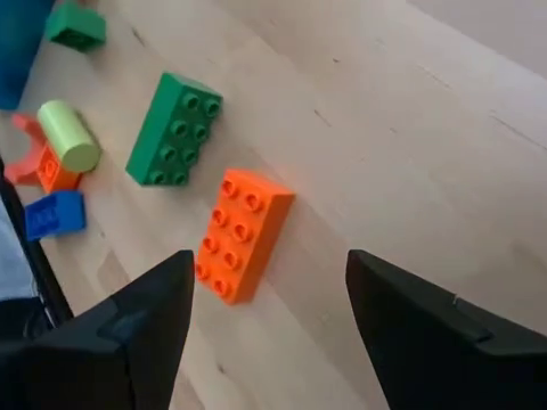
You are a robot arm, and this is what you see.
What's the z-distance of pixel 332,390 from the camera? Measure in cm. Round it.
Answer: 18
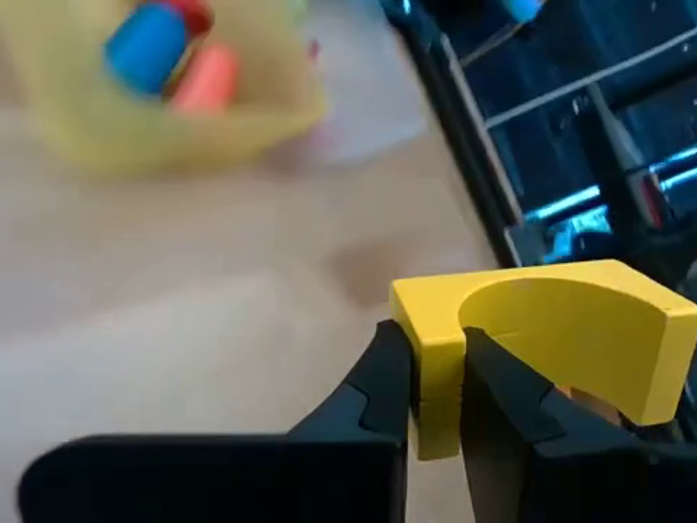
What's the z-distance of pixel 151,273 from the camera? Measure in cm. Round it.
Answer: 22
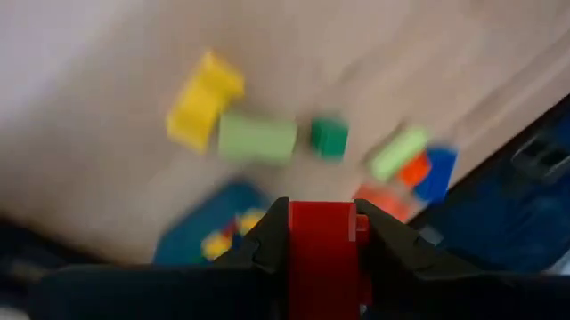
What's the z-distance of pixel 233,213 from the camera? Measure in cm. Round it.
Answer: 24
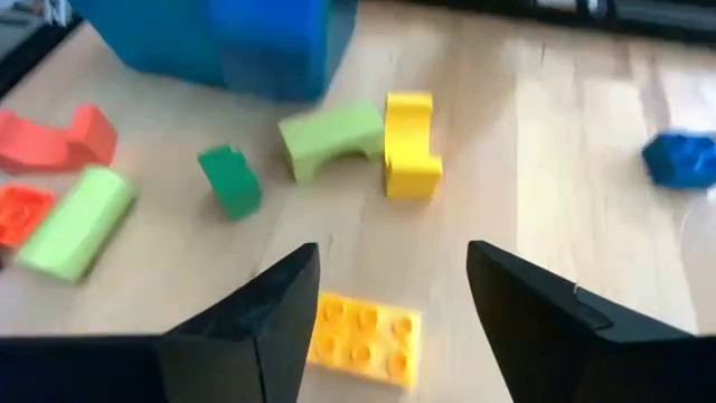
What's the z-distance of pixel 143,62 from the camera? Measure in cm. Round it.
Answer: 27
